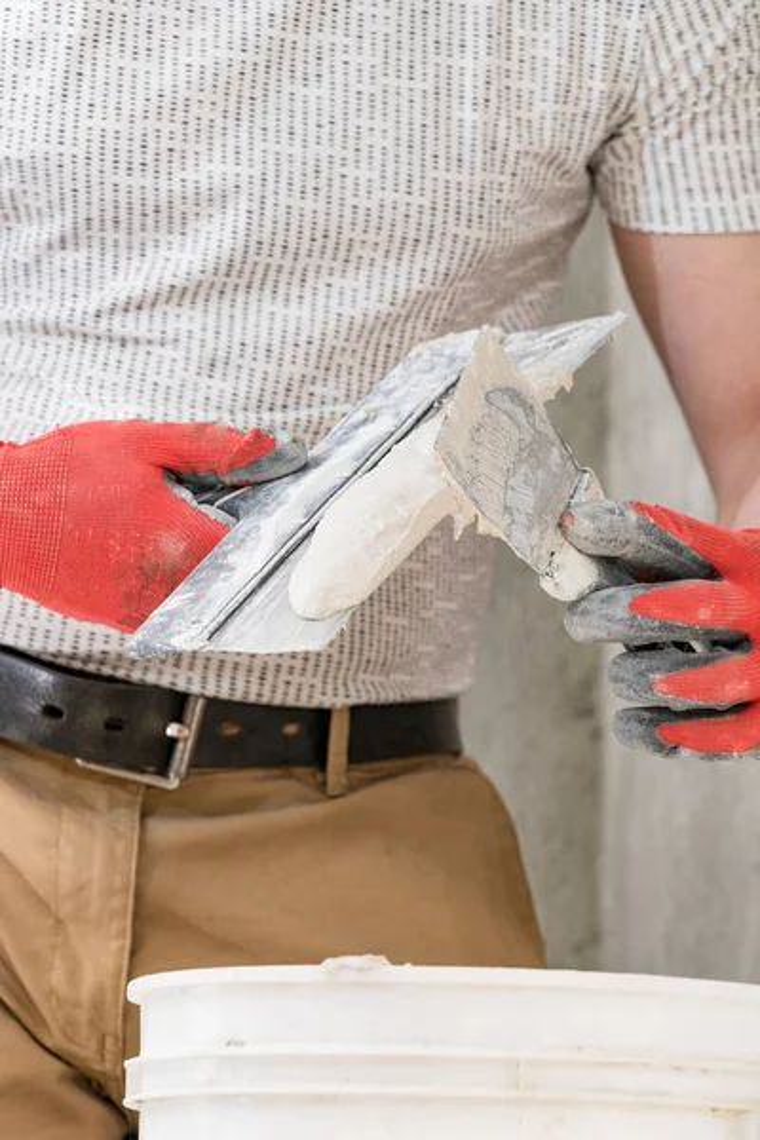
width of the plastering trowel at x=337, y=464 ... 10.9 cm
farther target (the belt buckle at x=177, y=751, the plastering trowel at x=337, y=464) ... the belt buckle
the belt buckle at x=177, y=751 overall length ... 6.1 cm
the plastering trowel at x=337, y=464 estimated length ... 24.9 cm
